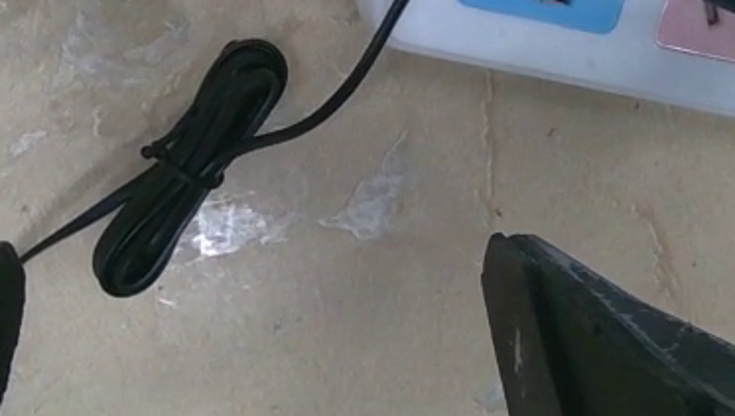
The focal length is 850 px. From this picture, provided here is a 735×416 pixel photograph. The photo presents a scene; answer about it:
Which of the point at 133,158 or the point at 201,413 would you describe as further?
the point at 201,413

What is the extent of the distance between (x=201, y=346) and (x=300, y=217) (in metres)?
0.043

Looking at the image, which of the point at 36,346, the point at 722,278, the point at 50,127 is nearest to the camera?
the point at 50,127

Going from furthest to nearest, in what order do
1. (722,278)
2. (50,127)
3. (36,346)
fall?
(722,278) > (36,346) > (50,127)

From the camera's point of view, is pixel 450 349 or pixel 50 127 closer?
pixel 50 127

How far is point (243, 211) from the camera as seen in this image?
0.206 metres

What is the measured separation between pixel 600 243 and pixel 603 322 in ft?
0.405

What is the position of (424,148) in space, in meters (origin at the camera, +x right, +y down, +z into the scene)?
(0.013, -0.015, 0.206)

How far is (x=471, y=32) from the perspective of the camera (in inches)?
6.41

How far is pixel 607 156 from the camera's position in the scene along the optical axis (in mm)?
215

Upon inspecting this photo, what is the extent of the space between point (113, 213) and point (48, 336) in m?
0.039

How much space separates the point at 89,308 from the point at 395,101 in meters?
0.091

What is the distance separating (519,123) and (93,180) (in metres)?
0.103

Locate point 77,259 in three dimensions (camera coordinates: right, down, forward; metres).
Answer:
(-0.071, 0.012, 0.205)

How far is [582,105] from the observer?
0.208 metres

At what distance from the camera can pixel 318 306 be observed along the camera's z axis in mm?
221

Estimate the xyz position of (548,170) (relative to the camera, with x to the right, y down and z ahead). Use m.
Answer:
(0.045, -0.010, 0.214)

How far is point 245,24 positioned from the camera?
0.186 meters

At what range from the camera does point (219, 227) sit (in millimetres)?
207

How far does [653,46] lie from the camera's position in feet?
0.558

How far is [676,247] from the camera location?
229 millimetres

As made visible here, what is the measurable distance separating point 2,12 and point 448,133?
10.6 centimetres

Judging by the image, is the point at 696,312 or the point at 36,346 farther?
the point at 696,312
